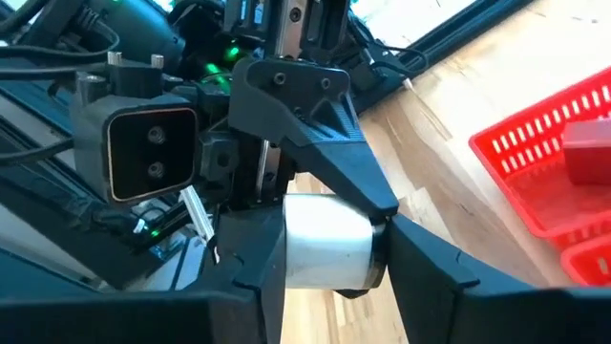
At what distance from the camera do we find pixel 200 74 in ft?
0.681

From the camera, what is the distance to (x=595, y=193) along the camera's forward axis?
239 mm

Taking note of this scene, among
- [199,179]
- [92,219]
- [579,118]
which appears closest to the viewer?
[199,179]

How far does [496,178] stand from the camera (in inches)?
9.38

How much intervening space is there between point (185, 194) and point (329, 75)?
49.8 centimetres

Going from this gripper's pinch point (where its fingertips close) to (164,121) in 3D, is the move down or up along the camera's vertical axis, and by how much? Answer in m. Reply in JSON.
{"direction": "up", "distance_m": 0.041}

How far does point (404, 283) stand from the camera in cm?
8.4

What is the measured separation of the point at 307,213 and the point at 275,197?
7.5cm

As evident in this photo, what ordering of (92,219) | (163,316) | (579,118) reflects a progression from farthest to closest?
1. (92,219)
2. (579,118)
3. (163,316)

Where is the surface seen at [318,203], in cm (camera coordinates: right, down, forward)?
(0.3, 1.1, 10.8)

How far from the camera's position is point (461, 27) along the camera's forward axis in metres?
0.481

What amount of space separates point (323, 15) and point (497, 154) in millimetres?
213

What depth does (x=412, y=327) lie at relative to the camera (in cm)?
8.0

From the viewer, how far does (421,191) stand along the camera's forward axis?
346 mm

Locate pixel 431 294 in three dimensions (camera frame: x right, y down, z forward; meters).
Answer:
(0.028, 0.028, 0.070)

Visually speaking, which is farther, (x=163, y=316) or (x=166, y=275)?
(x=166, y=275)

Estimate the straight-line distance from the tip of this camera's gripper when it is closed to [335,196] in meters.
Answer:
0.011

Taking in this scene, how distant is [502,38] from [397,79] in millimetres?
152

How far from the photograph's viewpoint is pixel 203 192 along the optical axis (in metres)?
0.162

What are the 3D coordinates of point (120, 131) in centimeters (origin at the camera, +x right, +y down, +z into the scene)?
(-7.8, -1.6, 12.5)

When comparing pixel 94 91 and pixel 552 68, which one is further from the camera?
pixel 552 68

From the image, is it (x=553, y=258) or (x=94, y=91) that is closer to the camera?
(x=94, y=91)

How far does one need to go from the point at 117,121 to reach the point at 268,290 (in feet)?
0.325

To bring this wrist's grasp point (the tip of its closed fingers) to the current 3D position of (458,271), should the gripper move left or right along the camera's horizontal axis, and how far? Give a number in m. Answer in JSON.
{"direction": "right", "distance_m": 0.021}

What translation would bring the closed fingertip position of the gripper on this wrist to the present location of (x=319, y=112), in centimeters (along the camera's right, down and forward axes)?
(-0.6, -4.7, 4.2)

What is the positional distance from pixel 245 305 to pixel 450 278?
0.041m

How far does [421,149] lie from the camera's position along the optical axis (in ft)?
1.273
